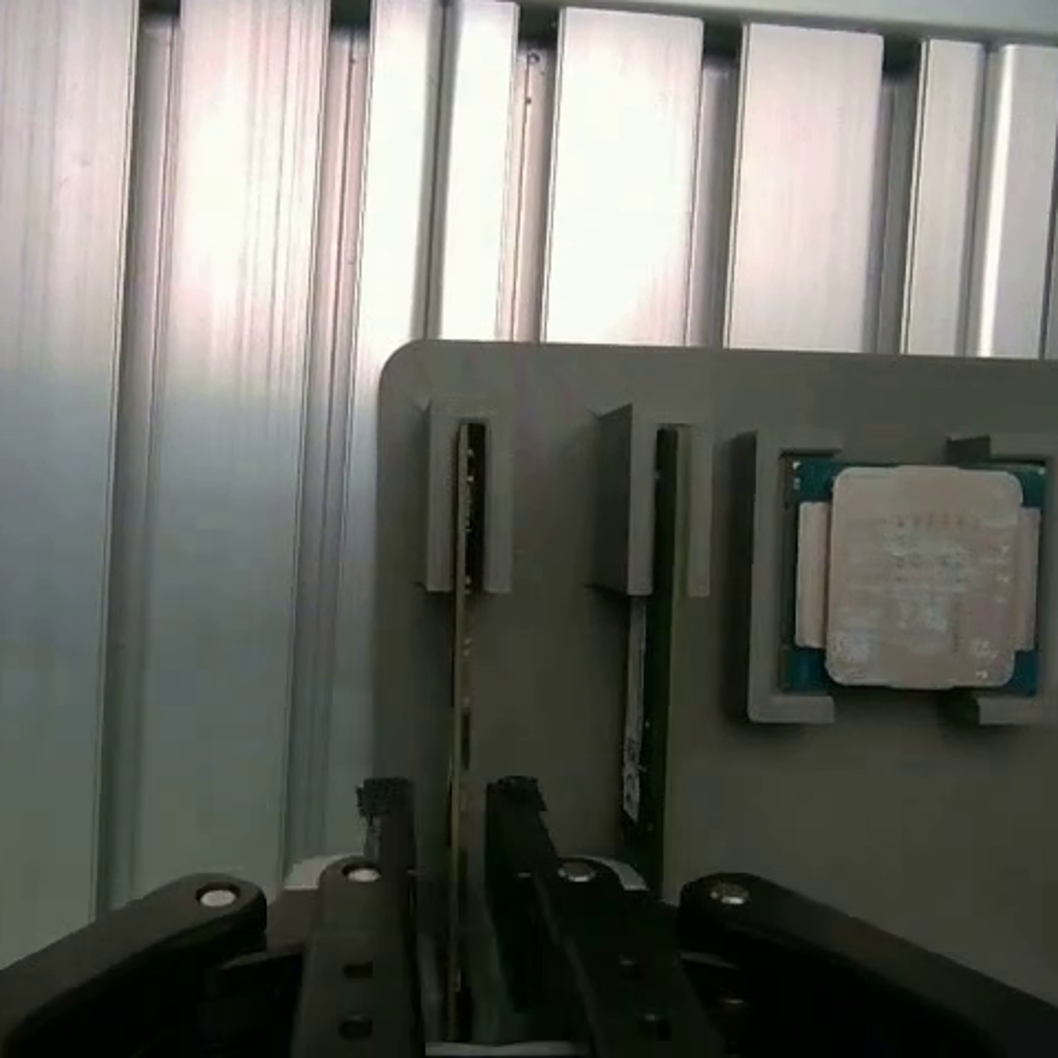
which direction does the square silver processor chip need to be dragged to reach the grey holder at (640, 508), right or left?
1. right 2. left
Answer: 2
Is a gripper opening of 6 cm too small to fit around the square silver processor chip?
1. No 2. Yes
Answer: 1
